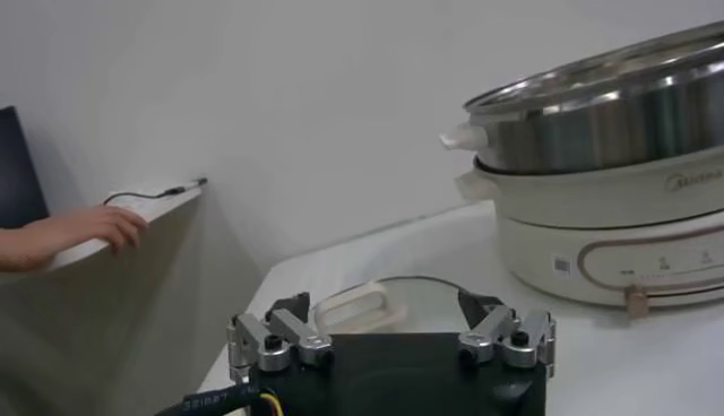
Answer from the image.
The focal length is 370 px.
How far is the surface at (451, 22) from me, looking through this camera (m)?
roughly 0.666 m

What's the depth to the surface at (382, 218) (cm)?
roughly 79.3 cm

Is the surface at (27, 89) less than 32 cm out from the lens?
no

